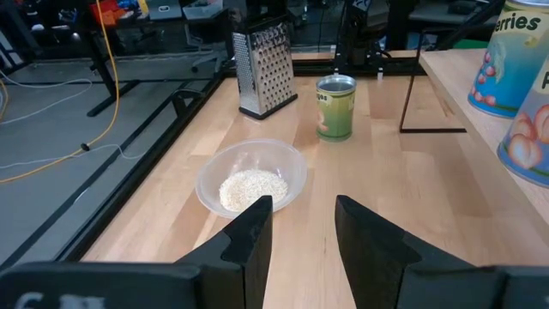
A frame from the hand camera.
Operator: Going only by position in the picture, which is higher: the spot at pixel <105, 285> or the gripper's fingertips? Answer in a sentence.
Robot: The gripper's fingertips are higher in the picture.
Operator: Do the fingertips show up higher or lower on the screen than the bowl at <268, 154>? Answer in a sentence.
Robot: The fingertips are lower in the 2D image.
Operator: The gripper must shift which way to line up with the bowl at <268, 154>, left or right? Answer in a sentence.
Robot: With respect to the fingers, the bowl at <268, 154> is located on the left.
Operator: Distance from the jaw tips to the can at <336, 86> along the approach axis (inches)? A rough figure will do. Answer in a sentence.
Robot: The fingertips would draw level with the can at <336, 86> after a forward move of 16 in.
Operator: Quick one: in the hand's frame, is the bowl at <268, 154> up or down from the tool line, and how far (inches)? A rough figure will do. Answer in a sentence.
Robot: For the arm to point straight at the bowl at <268, 154>, its up/down shift in the gripper's own frame is 4 in down.
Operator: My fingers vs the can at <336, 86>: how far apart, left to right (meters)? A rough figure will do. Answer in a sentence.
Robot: The left-right offset of the can at <336, 86> with respect to the end effector is 0.09 m right.
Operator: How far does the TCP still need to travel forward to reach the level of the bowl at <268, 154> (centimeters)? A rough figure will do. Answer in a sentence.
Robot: Along the gripper's pointing direction, the bowl at <268, 154> lies ahead of the fingertips by 33 cm.
